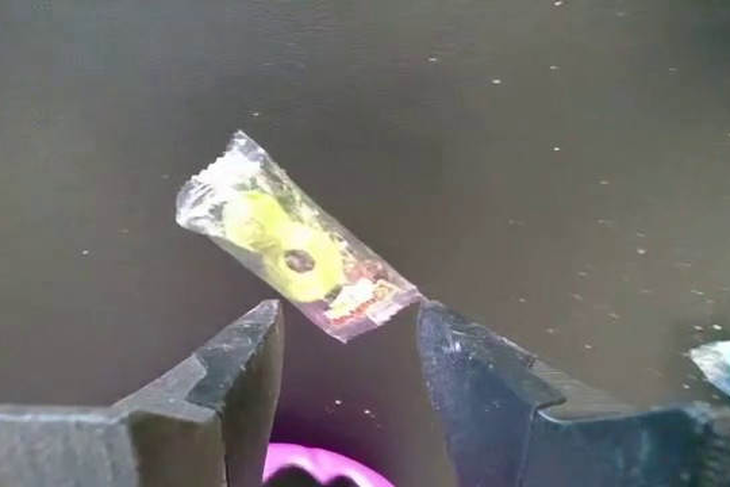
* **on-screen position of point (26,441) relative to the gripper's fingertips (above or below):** below
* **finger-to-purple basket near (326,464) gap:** 8.8cm
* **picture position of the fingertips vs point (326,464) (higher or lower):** higher
